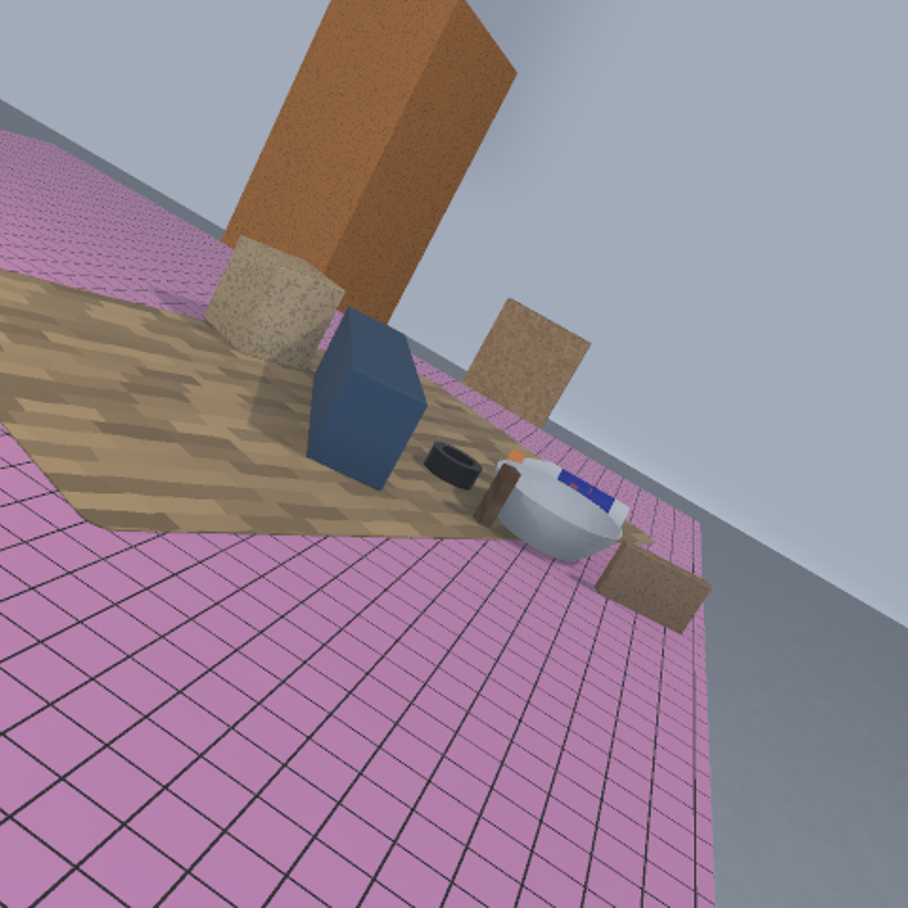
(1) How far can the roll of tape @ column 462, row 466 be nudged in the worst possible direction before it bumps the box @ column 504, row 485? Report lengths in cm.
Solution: 5.7 cm
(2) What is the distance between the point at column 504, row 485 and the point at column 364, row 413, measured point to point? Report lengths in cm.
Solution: 13.0 cm
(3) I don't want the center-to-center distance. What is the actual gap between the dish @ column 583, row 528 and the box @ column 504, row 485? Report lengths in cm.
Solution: 0.5 cm
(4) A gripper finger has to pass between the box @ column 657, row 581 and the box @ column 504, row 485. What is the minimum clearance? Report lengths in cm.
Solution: 9.2 cm
